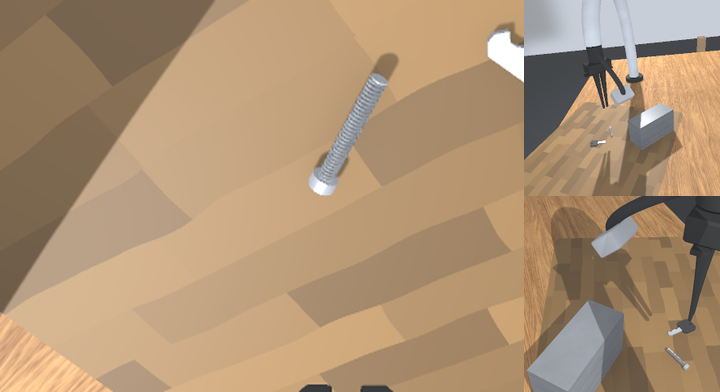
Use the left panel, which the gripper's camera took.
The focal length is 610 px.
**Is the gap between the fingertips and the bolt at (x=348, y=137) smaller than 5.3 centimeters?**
no

